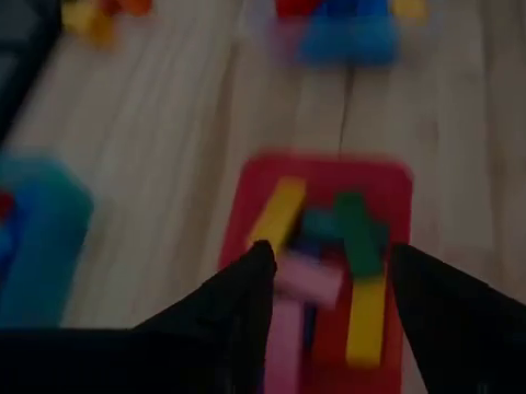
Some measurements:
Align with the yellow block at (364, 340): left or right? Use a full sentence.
In the photo, the yellow block at (364, 340) is found to the right of the gripper.
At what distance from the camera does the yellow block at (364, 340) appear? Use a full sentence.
Relative to the camera, the yellow block at (364, 340) sits at a depth of 25.2 cm.
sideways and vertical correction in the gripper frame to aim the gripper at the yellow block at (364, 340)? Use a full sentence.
The alignment correction needed for the yellow block at (364, 340) in the gripper frame is 3.2 cm to the right and 12.5 cm down.
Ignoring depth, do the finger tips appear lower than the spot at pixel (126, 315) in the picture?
No.
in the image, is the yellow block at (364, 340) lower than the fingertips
Yes.
